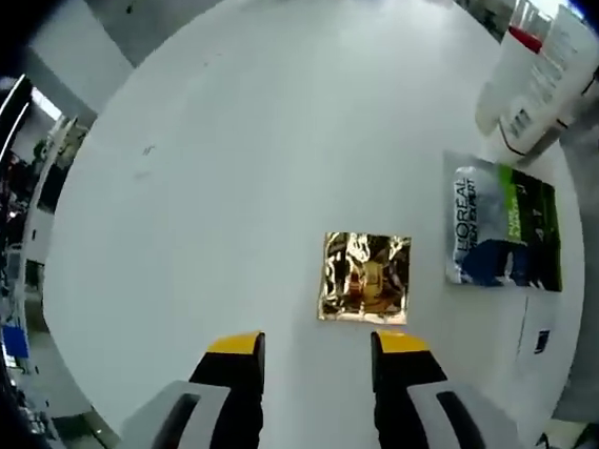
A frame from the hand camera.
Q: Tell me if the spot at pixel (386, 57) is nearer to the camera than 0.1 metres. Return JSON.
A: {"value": false}
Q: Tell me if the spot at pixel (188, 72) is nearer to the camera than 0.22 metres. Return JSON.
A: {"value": false}
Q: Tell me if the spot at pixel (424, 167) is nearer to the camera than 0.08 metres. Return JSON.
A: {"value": false}
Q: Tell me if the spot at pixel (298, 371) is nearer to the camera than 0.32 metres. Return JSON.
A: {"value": true}
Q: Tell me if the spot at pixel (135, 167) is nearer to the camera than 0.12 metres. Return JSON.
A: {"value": false}
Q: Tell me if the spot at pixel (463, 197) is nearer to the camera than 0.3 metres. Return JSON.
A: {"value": true}
